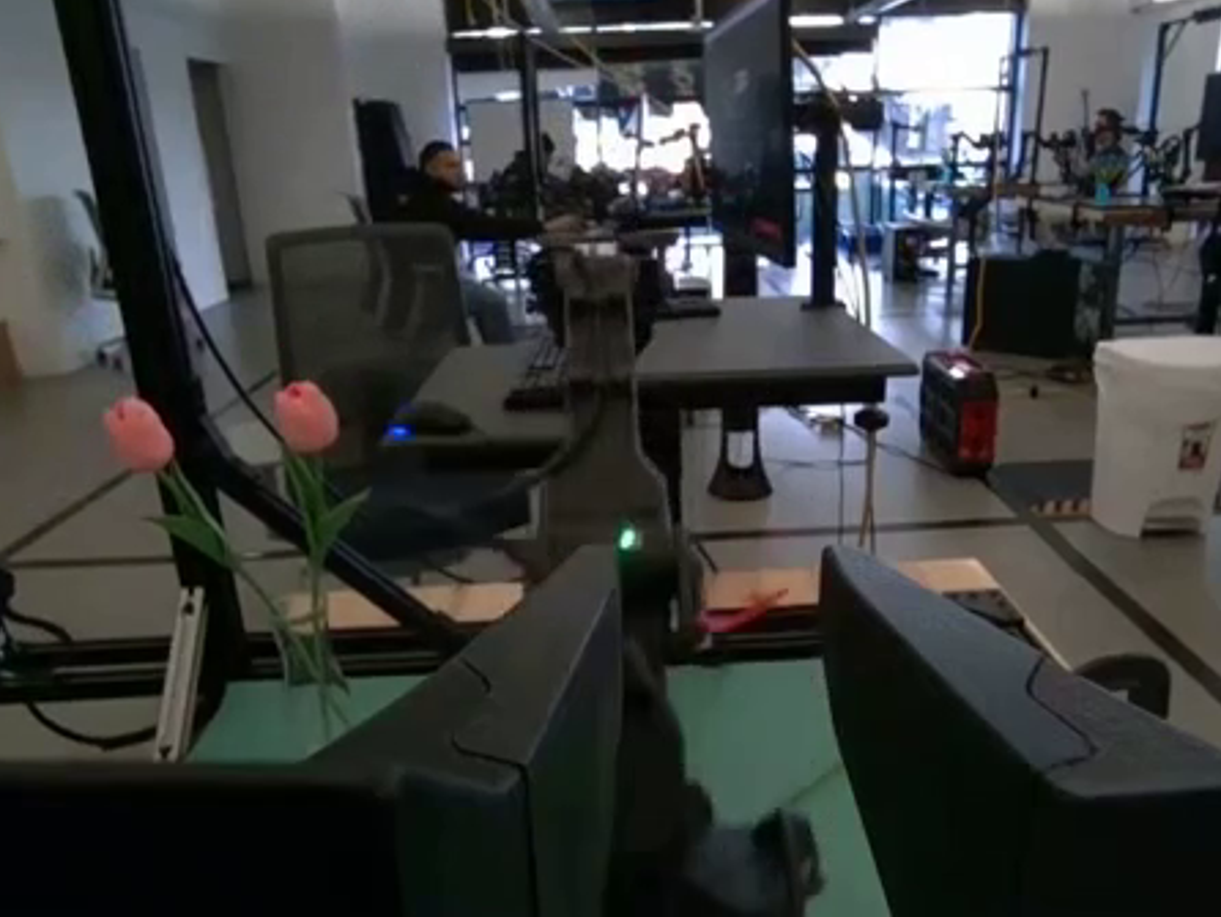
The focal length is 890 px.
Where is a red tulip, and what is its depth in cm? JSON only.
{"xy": [138, 436], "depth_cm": 53.7}
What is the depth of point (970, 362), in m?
3.40
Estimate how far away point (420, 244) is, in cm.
212.8
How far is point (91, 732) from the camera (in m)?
0.78
